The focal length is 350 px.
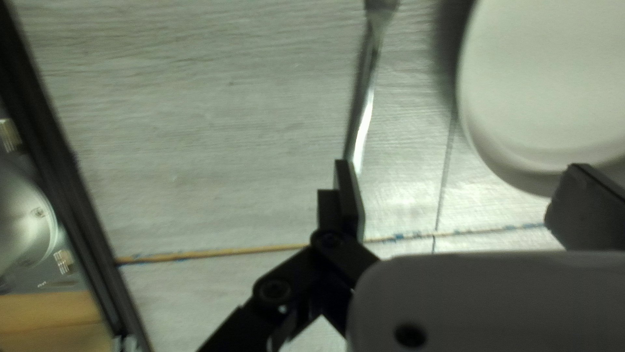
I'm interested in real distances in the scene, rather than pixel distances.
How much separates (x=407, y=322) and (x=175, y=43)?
0.216 m

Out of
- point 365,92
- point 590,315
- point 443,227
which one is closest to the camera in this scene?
point 590,315

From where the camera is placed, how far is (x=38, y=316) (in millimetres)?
333

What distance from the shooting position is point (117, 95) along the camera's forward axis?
0.236 m

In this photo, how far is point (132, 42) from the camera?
219 millimetres

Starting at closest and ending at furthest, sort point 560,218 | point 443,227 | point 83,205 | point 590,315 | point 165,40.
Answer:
point 590,315 < point 560,218 < point 165,40 < point 83,205 < point 443,227

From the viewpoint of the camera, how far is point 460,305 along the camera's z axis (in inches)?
2.73

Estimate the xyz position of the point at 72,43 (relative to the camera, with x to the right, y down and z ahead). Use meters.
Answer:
(-0.147, -0.082, 0.217)

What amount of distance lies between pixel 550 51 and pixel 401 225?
0.558ft

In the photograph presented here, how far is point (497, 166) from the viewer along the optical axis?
27.2 cm

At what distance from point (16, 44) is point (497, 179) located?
35.7 cm

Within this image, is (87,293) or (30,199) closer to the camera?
(30,199)

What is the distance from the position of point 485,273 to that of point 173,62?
218 mm

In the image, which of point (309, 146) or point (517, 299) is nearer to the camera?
point (517, 299)

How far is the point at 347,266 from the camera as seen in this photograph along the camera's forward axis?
9.6 cm

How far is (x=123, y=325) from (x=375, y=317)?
34.5cm

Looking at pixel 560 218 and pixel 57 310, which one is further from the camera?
pixel 57 310

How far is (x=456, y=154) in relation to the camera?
0.918 ft

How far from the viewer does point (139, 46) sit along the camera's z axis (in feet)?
0.723

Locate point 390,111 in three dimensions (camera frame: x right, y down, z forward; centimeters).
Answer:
(5.9, -4.7, 25.7)

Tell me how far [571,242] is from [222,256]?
0.258m

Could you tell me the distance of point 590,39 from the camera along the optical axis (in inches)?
9.36

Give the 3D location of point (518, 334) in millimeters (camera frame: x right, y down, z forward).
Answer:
(38, 29, 64)
